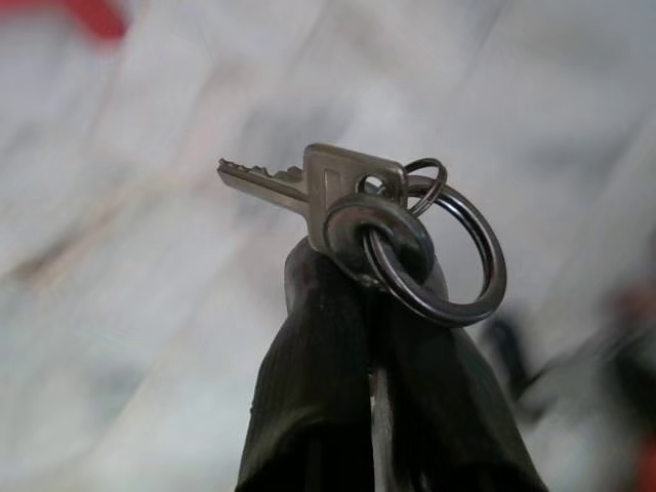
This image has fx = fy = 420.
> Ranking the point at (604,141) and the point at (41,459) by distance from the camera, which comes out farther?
The point at (604,141), I'd say.
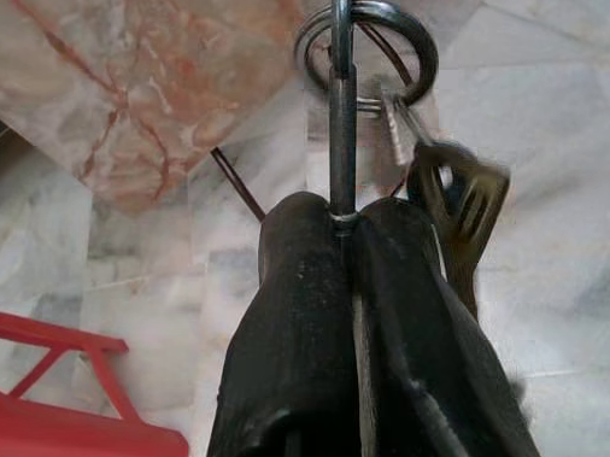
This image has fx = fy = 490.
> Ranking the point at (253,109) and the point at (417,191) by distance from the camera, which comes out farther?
The point at (253,109), I'd say.
